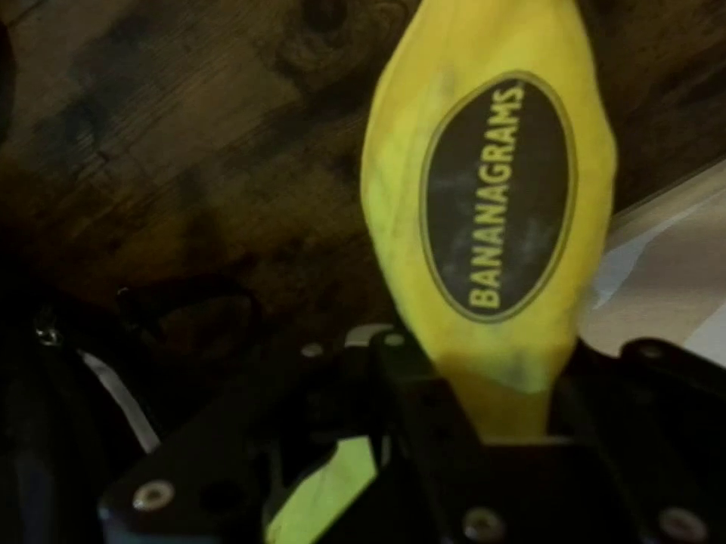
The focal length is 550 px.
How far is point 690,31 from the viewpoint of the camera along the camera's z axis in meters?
0.341

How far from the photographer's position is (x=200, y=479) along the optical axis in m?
0.084

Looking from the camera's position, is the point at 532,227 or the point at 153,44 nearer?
the point at 532,227

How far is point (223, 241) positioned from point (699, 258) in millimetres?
345

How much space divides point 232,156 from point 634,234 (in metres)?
0.287

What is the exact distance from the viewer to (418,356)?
0.121 metres

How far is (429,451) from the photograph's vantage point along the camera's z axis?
3.28 inches

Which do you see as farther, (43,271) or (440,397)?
(43,271)

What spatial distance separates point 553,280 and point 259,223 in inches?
10.85

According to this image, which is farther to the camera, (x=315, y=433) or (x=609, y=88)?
(x=609, y=88)

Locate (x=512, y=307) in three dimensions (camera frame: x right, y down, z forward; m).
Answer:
(0.032, 0.007, 0.118)

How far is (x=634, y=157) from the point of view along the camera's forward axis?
0.378 metres

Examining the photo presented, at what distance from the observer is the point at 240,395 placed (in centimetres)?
10.5

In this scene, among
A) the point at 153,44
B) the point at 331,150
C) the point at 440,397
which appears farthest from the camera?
the point at 331,150

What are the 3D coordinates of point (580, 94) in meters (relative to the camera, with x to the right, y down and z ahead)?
(0.043, -0.036, 0.112)

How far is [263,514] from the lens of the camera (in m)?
0.088

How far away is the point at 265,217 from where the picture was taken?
36.6 cm

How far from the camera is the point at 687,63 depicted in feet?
1.151

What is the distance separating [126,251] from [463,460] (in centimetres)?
33.5

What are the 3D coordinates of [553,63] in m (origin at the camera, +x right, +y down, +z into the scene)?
(0.038, -0.042, 0.111)

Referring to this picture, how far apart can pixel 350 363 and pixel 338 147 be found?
9.68 inches

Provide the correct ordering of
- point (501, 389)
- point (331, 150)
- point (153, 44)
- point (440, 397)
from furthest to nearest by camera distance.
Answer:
point (331, 150), point (153, 44), point (501, 389), point (440, 397)

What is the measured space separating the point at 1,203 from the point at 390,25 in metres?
0.260
